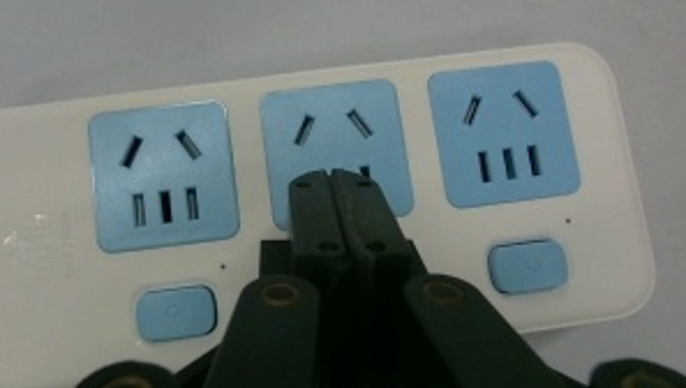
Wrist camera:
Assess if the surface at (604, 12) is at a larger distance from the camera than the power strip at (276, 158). Yes
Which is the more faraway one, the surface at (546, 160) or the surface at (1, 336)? surface at (546, 160)
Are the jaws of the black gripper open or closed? The gripper's jaws are closed.
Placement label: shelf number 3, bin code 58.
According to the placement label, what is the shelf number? The shelf number is 3.
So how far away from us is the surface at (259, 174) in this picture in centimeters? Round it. 12
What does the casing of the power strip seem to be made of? Hard plastic
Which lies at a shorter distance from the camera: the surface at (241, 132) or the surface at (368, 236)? surface at (368, 236)
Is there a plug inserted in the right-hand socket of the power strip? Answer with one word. No
